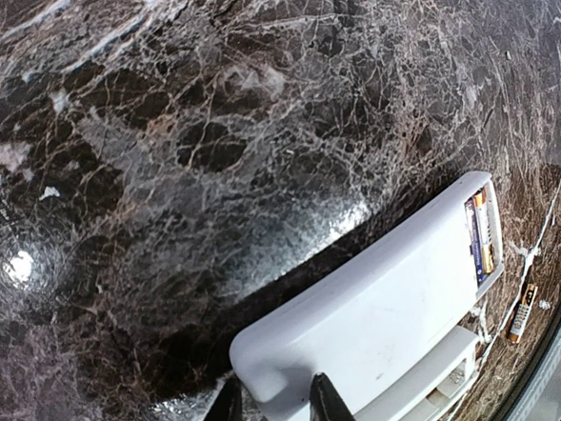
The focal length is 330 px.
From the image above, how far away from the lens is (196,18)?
0.085 m

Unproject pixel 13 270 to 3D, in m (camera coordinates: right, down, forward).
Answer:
(-0.075, 0.017, 0.070)

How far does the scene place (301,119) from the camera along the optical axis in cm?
10.2

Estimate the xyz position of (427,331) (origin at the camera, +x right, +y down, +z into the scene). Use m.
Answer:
(0.057, 0.047, 0.113)

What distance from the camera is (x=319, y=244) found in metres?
0.109

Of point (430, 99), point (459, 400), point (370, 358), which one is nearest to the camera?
point (370, 358)

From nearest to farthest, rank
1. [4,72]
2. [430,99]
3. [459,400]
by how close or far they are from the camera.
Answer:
[4,72], [430,99], [459,400]

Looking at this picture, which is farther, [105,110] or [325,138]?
[325,138]

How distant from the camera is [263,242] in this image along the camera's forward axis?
0.330ft

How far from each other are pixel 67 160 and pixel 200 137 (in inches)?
1.52

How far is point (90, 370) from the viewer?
81 mm

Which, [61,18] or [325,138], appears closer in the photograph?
[61,18]

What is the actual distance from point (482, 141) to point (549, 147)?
113mm

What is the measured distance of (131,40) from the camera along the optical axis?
0.078 metres

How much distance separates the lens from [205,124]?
3.54 inches

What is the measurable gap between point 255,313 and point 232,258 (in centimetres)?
2.1

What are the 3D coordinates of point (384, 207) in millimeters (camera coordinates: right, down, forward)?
(39, -1, 120)

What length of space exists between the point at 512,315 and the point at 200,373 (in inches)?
8.39

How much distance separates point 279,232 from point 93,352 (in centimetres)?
7.0

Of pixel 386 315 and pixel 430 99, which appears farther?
pixel 430 99

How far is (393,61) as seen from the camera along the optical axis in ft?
0.383

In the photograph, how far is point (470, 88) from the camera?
0.139 m

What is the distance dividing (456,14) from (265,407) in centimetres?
19.6
